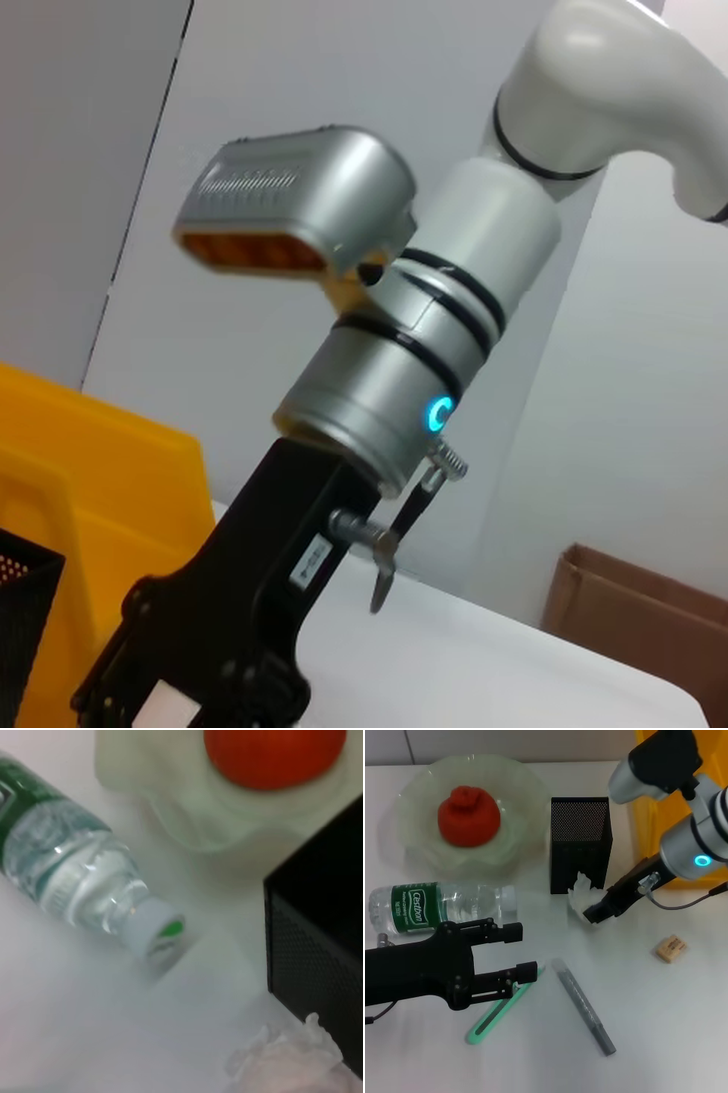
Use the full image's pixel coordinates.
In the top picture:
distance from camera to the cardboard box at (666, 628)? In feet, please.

8.0

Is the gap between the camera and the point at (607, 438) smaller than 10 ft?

Yes.

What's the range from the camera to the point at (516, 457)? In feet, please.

8.8

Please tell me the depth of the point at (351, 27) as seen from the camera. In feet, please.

2.7

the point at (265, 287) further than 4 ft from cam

No.

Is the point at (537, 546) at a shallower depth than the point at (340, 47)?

No.

